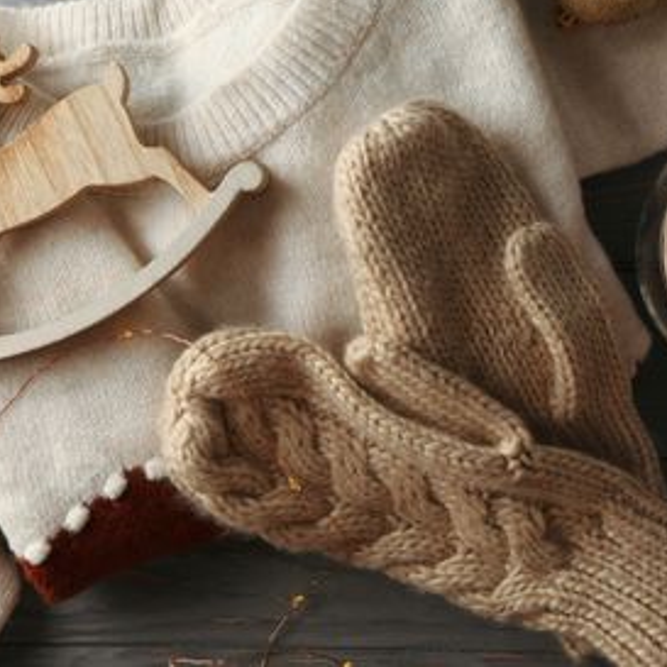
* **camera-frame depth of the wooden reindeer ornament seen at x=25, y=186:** 73.3 centimeters
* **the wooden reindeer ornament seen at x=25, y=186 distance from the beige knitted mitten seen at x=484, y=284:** 19.0 centimeters
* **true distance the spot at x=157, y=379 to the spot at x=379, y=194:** 11.8 centimeters
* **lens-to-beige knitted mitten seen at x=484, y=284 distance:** 74.3 centimeters
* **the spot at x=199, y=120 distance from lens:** 75.1 centimeters
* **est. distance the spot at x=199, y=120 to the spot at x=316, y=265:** 7.6 centimeters
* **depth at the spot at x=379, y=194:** 72.7 centimeters
